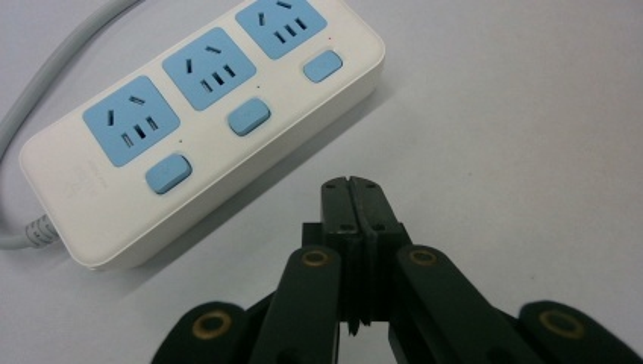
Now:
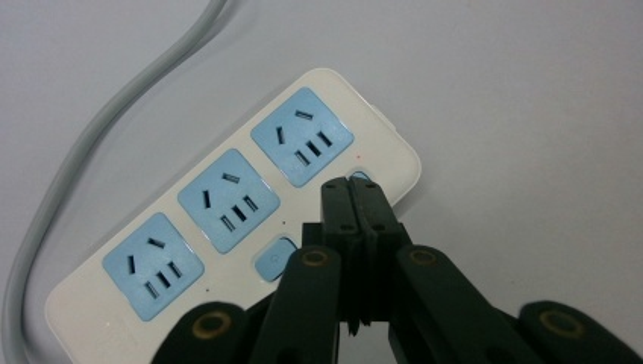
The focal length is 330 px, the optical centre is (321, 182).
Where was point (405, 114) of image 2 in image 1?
[377, 32]
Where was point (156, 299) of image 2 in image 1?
[130, 148]
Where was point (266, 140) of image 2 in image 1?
[248, 22]
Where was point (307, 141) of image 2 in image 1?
[285, 25]
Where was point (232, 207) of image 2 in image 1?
[212, 73]
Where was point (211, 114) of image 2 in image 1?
[201, 23]
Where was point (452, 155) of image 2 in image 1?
[417, 66]
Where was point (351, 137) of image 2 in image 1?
[324, 22]
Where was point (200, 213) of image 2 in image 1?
[182, 77]
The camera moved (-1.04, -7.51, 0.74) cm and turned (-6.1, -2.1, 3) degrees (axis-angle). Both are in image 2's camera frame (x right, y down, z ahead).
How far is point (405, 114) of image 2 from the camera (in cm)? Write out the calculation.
Match in image 1: (377, 32)
Lens distortion: small
Corrected for the turn = (377, 32) rotated by (6.1, 2.1, -3) degrees = (384, -17)
Disparity in y = -17 - 114 = -131 px
Pixels from centre = -17 - 182 = -199 px
Depth = (focal length × move down - pixels from centre × move ahead) / disparity = (330 × (-7.51) - (-199) × 0.74) / (-131) = (-2478.3 - (-147.26)) / (-131) = -2331.04 / (-131) = 17.8 cm
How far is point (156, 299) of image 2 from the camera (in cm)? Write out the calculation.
Match in image 1: (130, 148)
Lens distortion: small
Corrected for the turn = (130, 148) rotated by (6.1, 2.1, -3) degrees = (141, 123)
Disparity in y = 123 - 299 = -176 px
Pixels from centre = 123 - 182 = -59 px
Depth = (focal length × move down - pixels from centre × move ahead) / disparity = (330 × (-7.51) - (-59) × 0.74) / (-176) = (-2478.3 - (-43.66)) / (-176) = -2434.64 / (-176) = 13.8 cm
